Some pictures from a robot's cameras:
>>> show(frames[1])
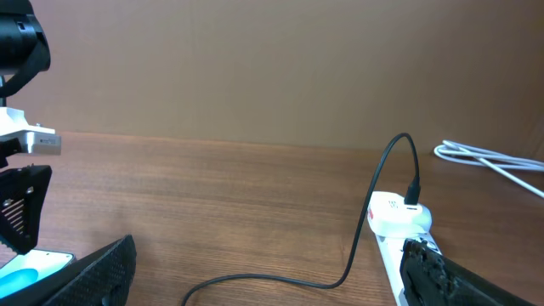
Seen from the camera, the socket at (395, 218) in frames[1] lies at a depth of 331 millimeters.
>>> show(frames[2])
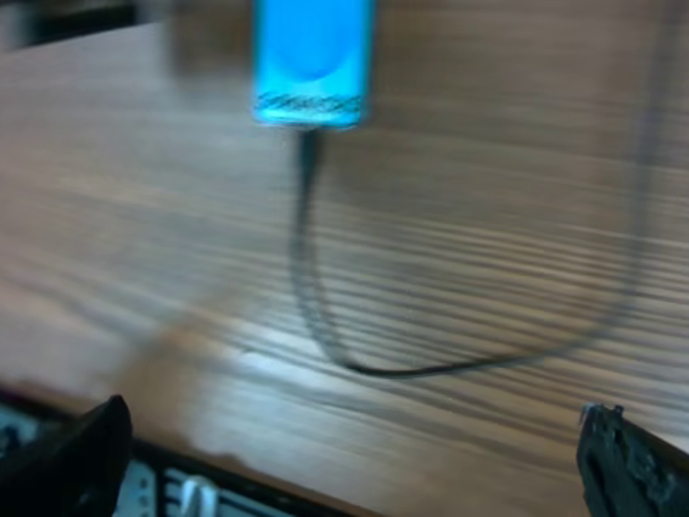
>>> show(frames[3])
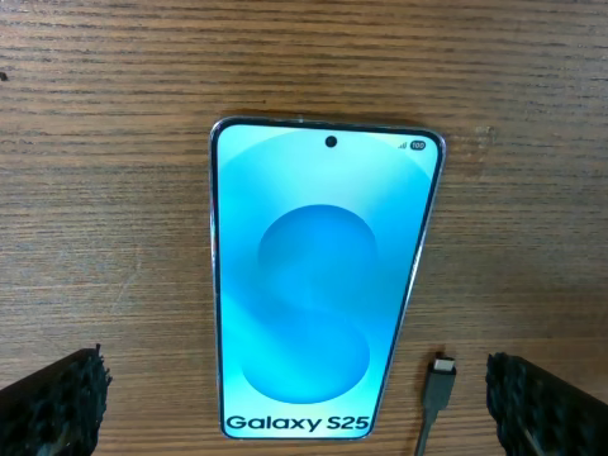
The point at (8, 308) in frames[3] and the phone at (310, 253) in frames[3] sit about 113 millimeters from each other.
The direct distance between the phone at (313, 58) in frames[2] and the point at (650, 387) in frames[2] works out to 263 millimeters.
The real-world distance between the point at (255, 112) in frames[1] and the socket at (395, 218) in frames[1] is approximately 383 millimeters.
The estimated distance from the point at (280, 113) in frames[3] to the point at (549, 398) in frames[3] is 97 millimeters.
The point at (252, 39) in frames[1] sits 556 millimeters from the camera.
